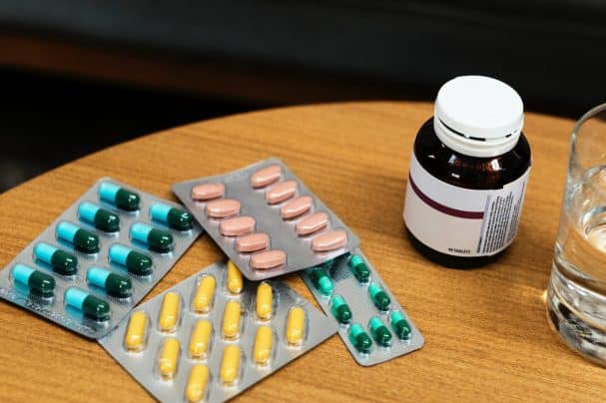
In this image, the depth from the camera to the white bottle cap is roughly 57 cm.
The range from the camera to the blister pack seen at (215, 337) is 57 cm.
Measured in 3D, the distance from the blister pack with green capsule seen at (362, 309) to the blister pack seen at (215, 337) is 7 cm.
